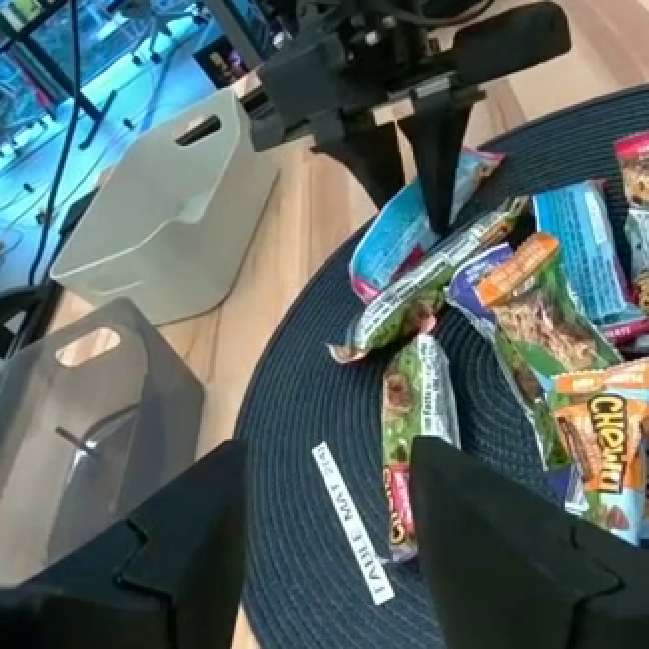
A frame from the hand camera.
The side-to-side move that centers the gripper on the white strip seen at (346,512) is 2.4 centimetres to the right.
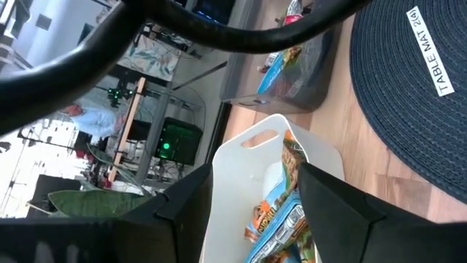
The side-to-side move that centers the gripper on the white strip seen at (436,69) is 15.5 centimetres to the right.
